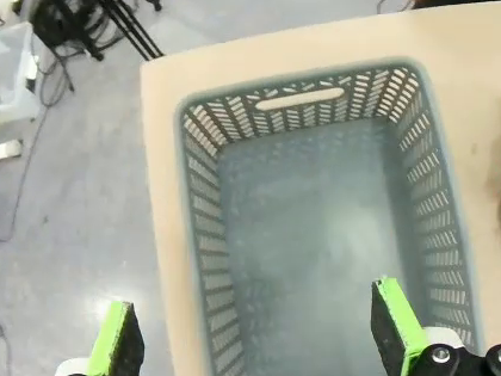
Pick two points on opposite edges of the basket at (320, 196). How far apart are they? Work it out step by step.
True size ≈ 22.1 cm
Opposite edges: (197, 272), (464, 232)
Apparent size = √((464 - 197)² + (272 - 232)²) = 270 px
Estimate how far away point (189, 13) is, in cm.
153.5
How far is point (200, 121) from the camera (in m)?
0.405
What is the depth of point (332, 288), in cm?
43.5
